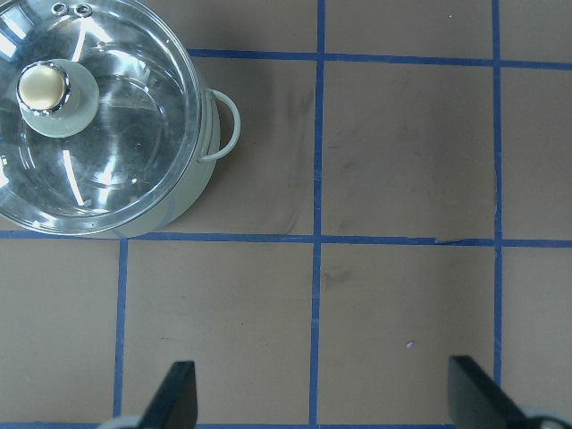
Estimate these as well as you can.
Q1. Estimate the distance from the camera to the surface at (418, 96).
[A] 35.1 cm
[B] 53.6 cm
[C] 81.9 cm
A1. B

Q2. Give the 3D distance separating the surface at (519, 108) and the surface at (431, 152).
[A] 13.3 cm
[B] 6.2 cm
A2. A

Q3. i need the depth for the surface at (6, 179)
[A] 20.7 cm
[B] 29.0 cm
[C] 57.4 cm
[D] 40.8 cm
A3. D

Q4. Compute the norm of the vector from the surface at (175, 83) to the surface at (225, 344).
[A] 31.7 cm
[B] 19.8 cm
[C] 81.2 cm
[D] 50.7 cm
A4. A

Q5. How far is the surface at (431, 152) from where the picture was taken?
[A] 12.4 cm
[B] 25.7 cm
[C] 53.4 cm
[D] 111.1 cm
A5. C

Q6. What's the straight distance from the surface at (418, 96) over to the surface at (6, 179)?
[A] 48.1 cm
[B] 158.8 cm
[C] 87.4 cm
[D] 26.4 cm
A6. A

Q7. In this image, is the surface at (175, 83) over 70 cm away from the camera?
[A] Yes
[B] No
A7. B

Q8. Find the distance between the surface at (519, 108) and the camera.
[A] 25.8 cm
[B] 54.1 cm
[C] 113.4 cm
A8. B

